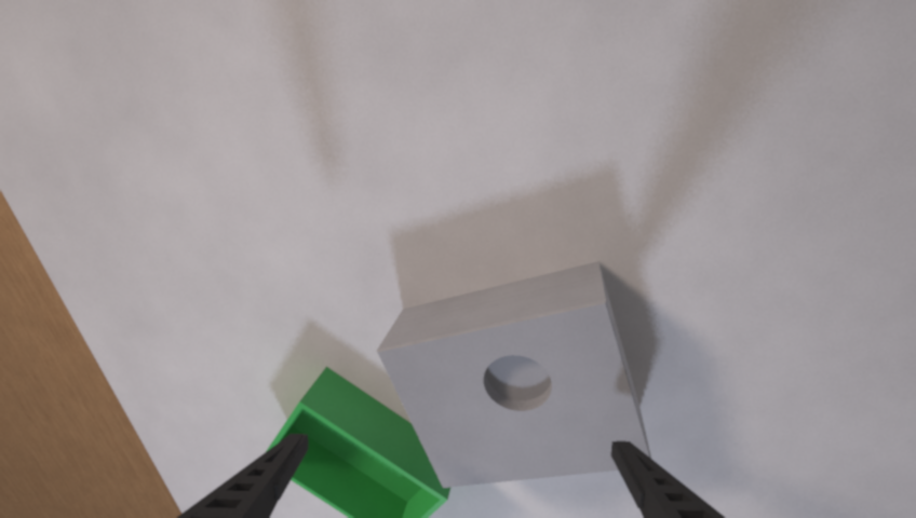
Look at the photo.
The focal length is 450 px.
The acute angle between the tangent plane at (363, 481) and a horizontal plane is 89 degrees.
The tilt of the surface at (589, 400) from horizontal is 0 degrees.
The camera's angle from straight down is 26 degrees.
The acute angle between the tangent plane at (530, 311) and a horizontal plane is 90 degrees.
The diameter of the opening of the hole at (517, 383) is 3 cm.
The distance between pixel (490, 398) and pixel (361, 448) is 11 cm.
